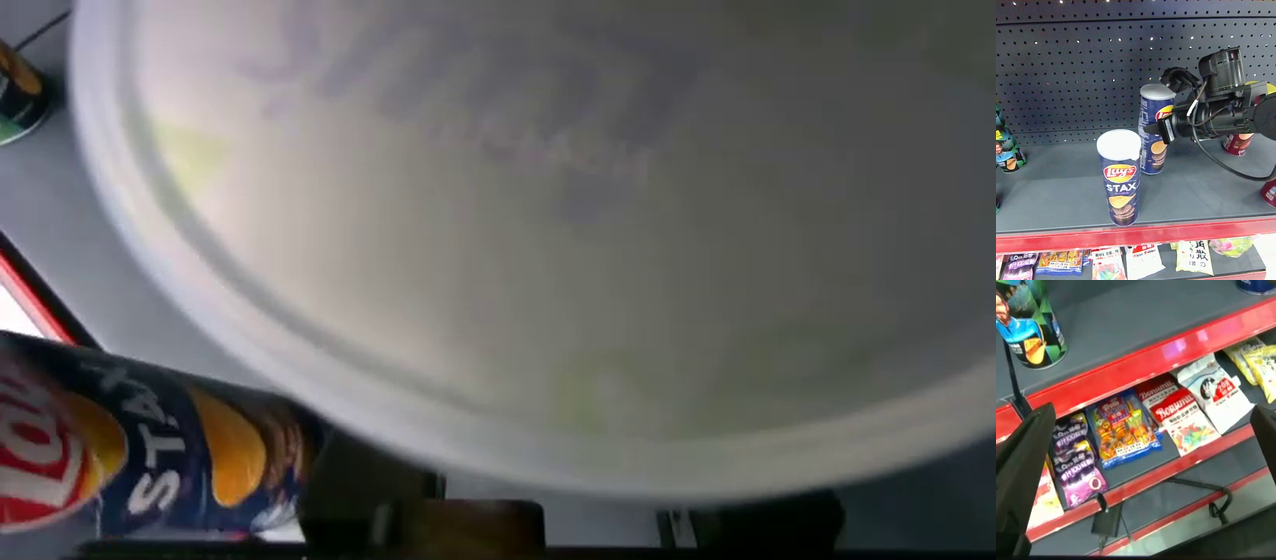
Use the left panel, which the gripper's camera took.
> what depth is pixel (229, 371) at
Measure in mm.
It's about 268 mm away.
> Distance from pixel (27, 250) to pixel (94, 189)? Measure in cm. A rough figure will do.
5 cm
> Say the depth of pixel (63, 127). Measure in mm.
It's about 346 mm away.
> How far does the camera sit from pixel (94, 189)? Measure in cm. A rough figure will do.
32 cm, roughly.
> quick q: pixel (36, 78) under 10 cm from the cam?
no
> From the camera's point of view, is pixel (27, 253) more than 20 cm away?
yes
